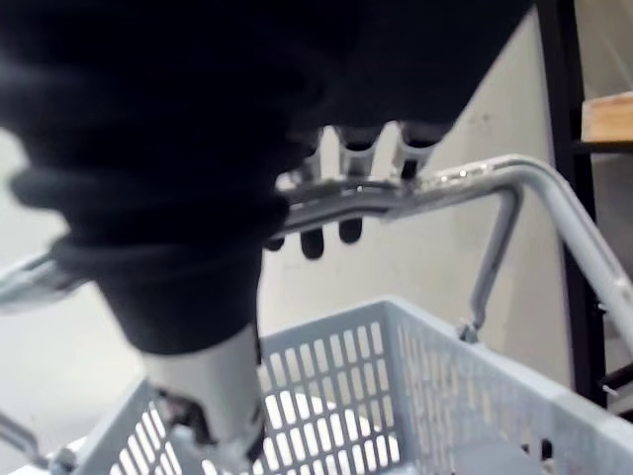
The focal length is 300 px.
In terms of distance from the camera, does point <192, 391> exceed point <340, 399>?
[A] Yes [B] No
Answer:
B
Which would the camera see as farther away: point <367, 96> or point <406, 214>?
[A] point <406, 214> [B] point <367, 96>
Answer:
A
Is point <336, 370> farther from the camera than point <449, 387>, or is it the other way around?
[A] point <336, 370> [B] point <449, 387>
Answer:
A
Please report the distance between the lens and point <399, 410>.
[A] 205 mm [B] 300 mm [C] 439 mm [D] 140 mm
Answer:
B
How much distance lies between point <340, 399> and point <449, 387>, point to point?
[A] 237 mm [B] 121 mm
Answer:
B
